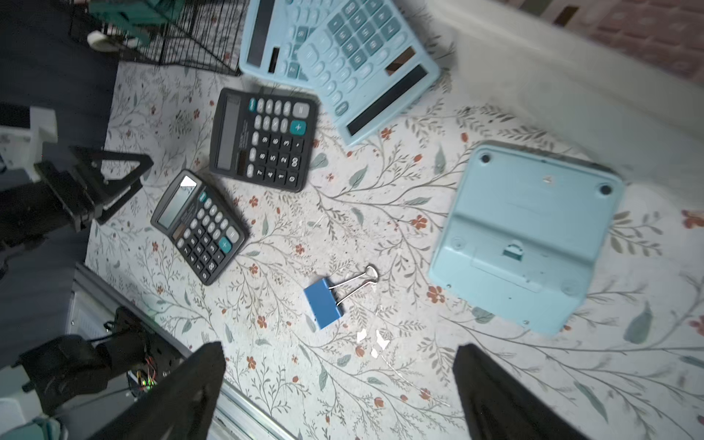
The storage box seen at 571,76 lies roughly 16.5 centimeters from the fingertips.
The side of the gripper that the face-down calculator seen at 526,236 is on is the right.
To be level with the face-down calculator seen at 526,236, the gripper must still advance 13.2 centimeters.
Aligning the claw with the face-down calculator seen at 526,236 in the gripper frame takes 16.7 centimeters to the right and 2.8 centimeters down.
